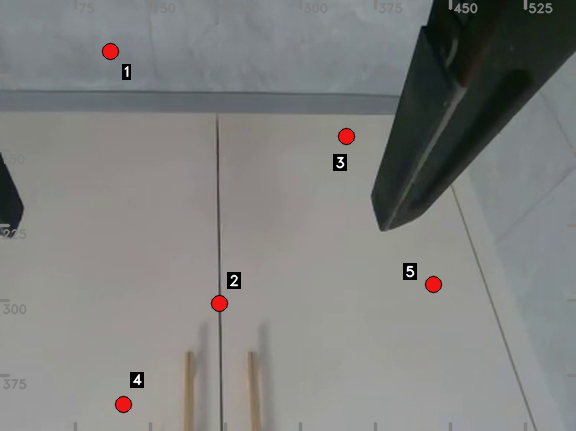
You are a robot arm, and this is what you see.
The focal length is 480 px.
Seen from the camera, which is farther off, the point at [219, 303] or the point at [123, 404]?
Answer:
point at [219, 303]
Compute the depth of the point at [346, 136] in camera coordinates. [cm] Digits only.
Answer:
91.0
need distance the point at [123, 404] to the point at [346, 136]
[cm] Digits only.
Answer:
59.6
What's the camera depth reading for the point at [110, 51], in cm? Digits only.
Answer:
88.7
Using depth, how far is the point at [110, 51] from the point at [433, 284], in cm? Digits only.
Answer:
72.2
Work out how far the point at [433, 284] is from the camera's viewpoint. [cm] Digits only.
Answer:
74.8
